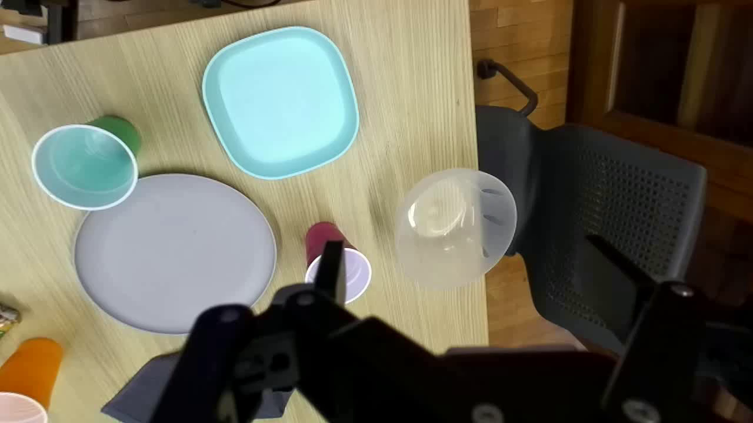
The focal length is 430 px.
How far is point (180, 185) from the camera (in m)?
0.59
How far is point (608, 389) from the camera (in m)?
0.07
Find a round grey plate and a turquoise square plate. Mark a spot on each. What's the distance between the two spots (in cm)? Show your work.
Round grey plate: pixel (176, 259), depth: about 63.4 cm
Turquoise square plate: pixel (282, 105), depth: about 58.9 cm
Gap in the image plane: about 27.2 cm
Depth gap = 63.4 - 58.9 = 4.5 cm
Distance = sqrt(gap in the image plane^2 + depth gap^2) = sqrt(27.2^2 + 4.5^2) = 27.6 cm
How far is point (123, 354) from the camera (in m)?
0.68
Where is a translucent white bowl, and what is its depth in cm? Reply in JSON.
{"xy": [438, 259], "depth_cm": 75.7}
